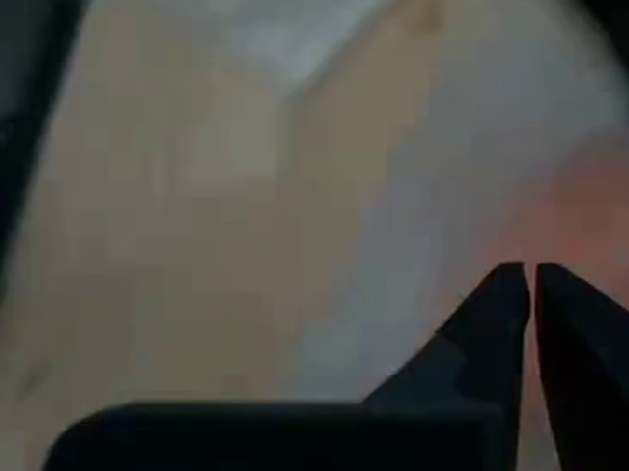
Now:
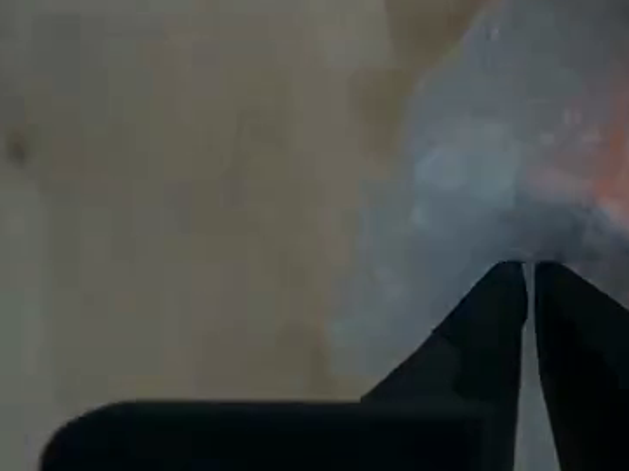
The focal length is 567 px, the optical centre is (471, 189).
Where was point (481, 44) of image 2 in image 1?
hidden
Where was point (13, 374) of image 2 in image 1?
out of view
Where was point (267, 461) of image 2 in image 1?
on the gripper
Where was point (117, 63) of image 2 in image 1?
[177, 298]
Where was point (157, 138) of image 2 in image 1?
[191, 370]
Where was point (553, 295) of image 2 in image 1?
on the gripper
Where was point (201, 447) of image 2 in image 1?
on the gripper
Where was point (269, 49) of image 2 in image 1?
[299, 299]
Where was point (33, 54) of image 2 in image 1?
[118, 283]
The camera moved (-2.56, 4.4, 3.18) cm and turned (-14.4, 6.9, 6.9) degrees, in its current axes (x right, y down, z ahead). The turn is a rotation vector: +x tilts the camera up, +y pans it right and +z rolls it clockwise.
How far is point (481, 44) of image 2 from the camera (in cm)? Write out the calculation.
Match in image 1: hidden, so can't triangulate
Depth by eye ~ 19.1 cm
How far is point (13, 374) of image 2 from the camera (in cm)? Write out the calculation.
Match in image 1: out of view, so can't triangulate
Depth by eye ~ 14.9 cm
